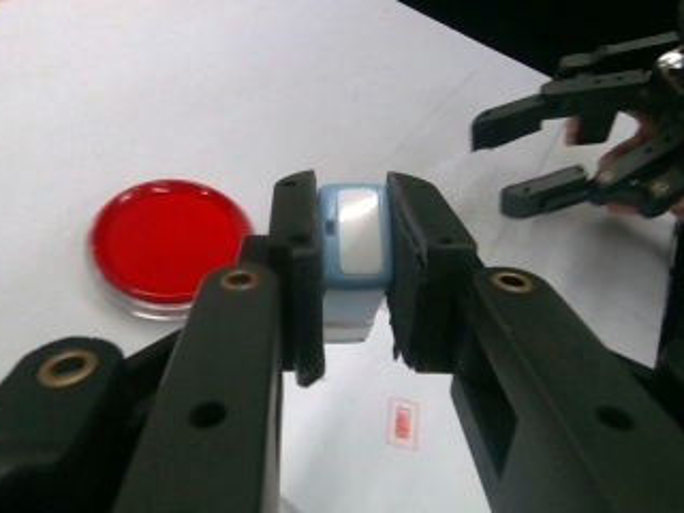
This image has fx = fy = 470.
At which pixel can you see a small blue stamp, and how far away, in cm? Answer: x=353, y=257, 10.3cm
